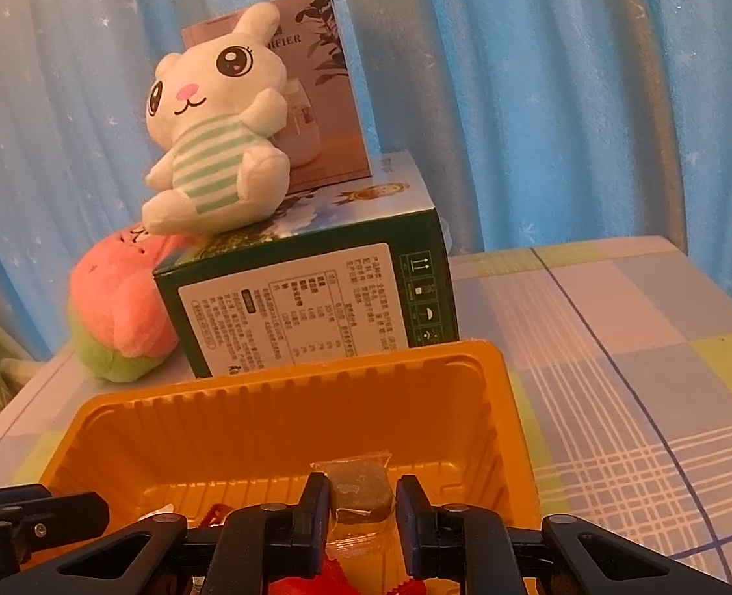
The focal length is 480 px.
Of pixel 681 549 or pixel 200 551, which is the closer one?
pixel 200 551

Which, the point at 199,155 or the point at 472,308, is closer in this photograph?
the point at 199,155

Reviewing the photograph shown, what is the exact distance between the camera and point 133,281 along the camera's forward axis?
0.410 meters

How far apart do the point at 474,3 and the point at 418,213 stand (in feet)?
1.254

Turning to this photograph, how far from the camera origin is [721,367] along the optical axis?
0.953 ft

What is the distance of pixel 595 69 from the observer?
49.3 cm

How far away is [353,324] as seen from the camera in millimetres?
338

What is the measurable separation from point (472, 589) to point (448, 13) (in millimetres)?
580

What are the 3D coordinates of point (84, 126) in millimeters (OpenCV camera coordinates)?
(-490, -321, 722)

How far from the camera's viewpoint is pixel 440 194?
0.566 metres

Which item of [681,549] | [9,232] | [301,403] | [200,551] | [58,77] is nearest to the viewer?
[200,551]

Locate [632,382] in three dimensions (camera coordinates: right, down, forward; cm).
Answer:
(18.8, 5.4, 30.2)

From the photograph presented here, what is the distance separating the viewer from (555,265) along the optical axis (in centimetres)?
48.7

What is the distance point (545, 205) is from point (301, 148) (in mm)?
372

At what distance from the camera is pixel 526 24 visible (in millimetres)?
533

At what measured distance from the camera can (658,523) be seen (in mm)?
202

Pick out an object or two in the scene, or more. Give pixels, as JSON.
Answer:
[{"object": "clear-wrapped snack", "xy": [357, 486]}]

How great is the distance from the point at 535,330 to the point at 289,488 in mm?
237
